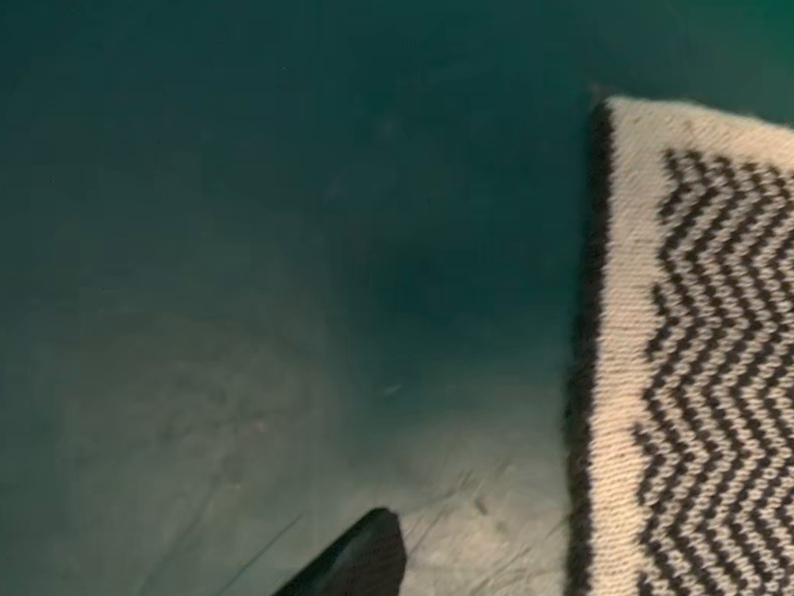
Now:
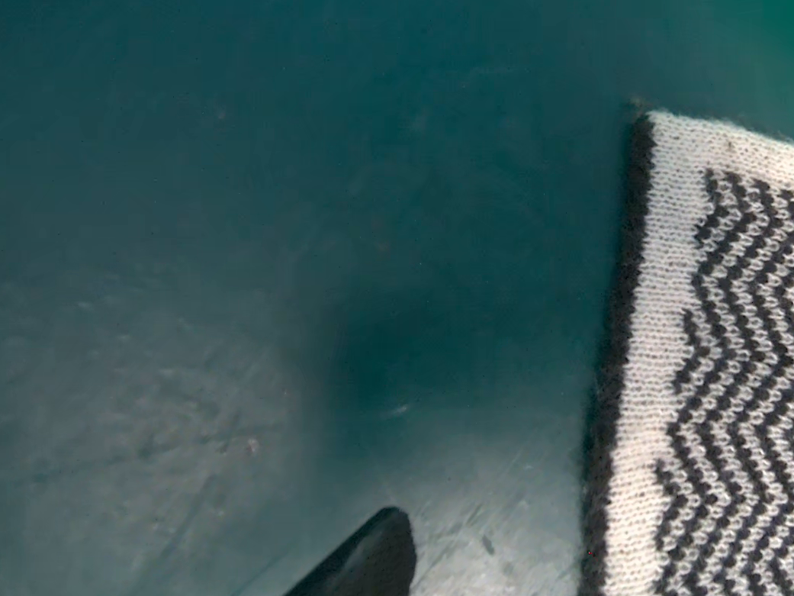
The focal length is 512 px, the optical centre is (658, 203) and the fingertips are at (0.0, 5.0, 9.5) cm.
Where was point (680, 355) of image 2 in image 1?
[651, 326]
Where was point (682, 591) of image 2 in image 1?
[665, 541]
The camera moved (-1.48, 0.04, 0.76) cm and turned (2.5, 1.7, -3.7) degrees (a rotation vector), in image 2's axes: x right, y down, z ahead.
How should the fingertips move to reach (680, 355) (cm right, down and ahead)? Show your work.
Same point in image 1: (651, 326)
Lens distortion: small
With the camera's turn undone = (651, 326) rotated by (-2.5, -1.7, 3.7) degrees = (627, 349)
Shift in x = 627 - 680 = -53 px
Pixels from centre = 627 - 658 = -31 px
Depth = (focal length · move right - pixels from centre · move ahead) / shift = (512 · (-1.48) - (-31) · 0.76) / (-53) = (-757.76 - (-23.56)) / (-53) = -734.2 / (-53) = 13.9 cm
Right of the camera ≈ 0.6 cm
Down from the camera ≈ 3.8 cm
Offset = (right, down, depth) - fingertips = (0.6, 3.8, 13.9) - (0.0, 5.0, 9.5) = (0.6, -1.2, 4.4) cm
If I closed now, would that point be between the fingertips? no
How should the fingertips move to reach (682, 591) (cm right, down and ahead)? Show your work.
Same point in image 1: (665, 541)
Lens distortion: small
With the camera's turn undone = (665, 541) rotated by (-2.5, -1.7, 3.7) degrees = (627, 574)
Shift in x = 627 - 682 = -55 px
Pixels from centre = 627 - 658 = -31 px
Depth = (focal length · move right - pixels from centre · move ahead) / shift = (512 · (-1.48) - (-31) · 0.76) / (-55) = (-757.76 - (-23.56)) / (-55) = -734.2 / (-55) = 13.3 cm
Right of the camera ≈ 0.6 cm
Down from the camera ≈ 9.4 cm
Offset = (right, down, depth) - fingertips = (0.6, 9.4, 13.3) - (0.0, 5.0, 9.5) = (0.6, 4.4, 3.8) cm
If I closed now, would that point be between the fingertips? no
